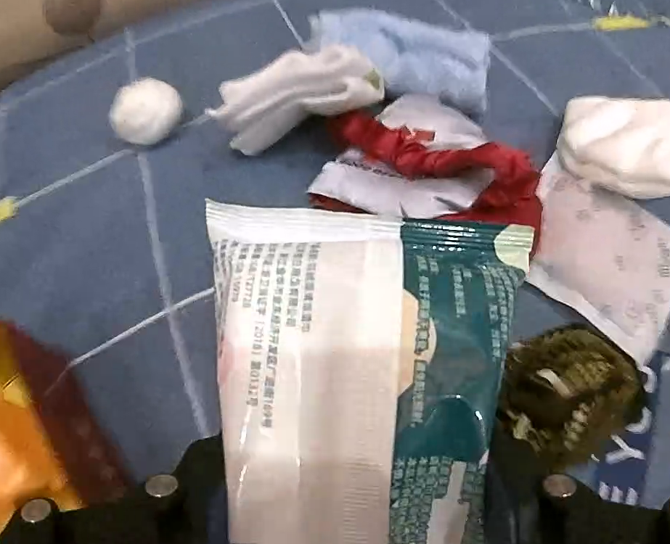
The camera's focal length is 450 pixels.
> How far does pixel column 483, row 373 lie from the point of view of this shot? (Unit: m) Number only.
0.087
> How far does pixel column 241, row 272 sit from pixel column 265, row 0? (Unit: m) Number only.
0.324
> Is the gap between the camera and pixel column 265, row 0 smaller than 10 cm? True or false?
False.
